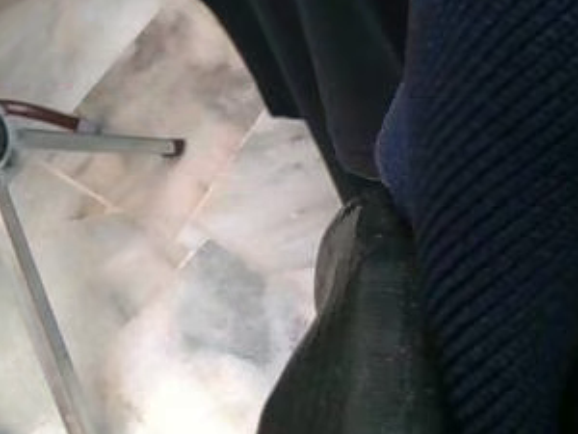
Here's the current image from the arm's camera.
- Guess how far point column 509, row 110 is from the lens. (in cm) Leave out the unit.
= 5.4
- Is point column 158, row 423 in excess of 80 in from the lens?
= no
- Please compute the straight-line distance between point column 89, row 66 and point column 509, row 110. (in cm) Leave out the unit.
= 128.3
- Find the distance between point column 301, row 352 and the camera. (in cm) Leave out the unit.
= 6.8
